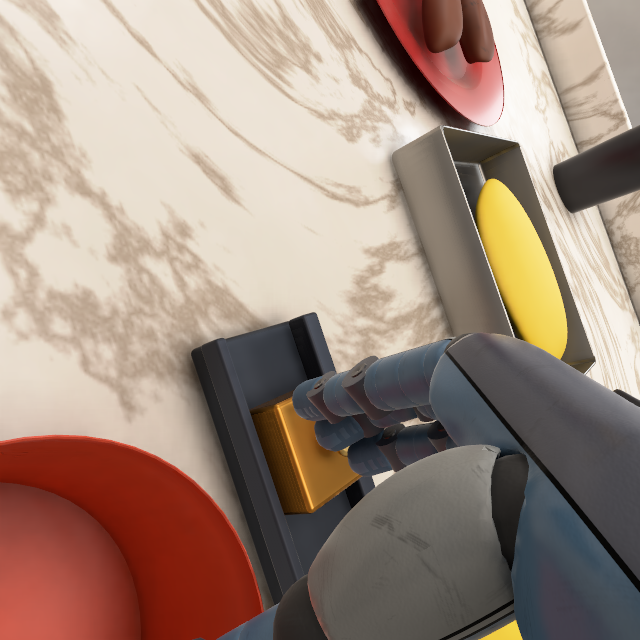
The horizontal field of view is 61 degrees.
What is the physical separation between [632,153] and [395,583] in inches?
36.71

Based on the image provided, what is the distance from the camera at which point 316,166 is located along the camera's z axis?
40.7 centimetres

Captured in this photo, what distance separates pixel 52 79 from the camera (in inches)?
10.33

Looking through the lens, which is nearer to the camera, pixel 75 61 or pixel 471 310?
pixel 75 61

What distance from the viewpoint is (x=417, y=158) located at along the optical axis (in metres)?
0.480

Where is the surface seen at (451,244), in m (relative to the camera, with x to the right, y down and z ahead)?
(0.116, -0.066, 0.475)

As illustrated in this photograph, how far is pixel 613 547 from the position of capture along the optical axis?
2.28 inches

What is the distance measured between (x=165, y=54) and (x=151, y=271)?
14.3 cm

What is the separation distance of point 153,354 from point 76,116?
12.4 centimetres

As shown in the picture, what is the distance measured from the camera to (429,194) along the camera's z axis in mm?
479

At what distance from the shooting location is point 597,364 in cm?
80.7

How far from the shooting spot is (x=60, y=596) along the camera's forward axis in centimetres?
20.4

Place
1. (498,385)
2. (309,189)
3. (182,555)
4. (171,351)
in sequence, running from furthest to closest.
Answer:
(309,189), (171,351), (182,555), (498,385)

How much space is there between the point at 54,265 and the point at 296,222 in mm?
173

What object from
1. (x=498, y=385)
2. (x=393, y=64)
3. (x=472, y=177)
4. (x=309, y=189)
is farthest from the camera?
(x=472, y=177)

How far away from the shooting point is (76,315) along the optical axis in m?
0.240

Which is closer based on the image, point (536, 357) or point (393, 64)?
point (536, 357)

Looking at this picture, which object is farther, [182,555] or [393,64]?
[393,64]

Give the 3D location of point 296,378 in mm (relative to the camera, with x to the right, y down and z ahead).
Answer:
(-14, 34, 310)

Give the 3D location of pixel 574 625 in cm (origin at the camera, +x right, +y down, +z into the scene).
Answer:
(2.8, 3.3, 5.8)

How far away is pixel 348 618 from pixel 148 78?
1.015ft

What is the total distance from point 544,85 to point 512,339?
43.92 inches

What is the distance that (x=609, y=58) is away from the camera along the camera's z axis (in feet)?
5.401
